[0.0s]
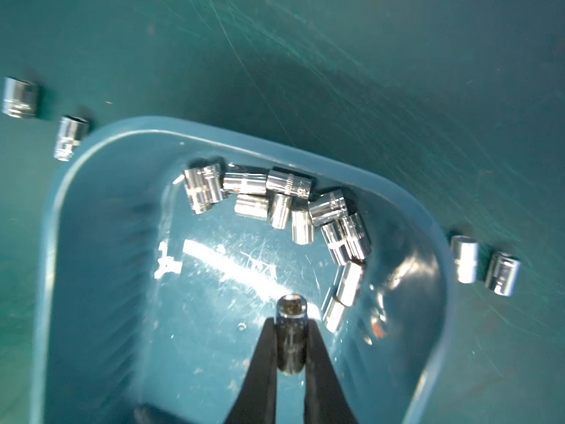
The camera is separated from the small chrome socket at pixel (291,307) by 9.2 cm.
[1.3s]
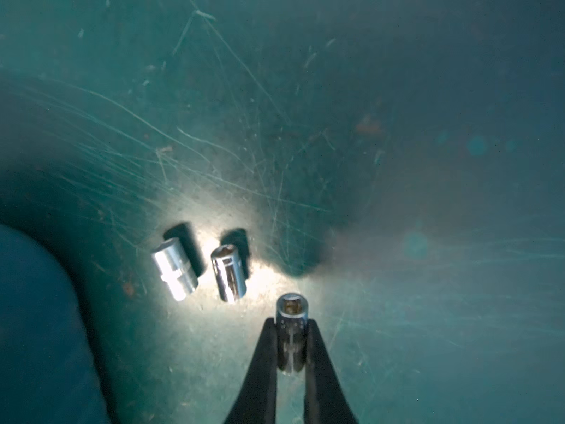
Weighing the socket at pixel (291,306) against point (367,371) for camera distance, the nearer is the socket at pixel (291,306).
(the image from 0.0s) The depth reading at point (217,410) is 18.3 cm.
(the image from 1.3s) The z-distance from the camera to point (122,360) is 12.8 cm.
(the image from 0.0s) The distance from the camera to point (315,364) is 7.4 cm.
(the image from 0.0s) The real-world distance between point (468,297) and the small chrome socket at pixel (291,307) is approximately 13.6 cm.
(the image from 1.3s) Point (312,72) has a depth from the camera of 9.0 cm.
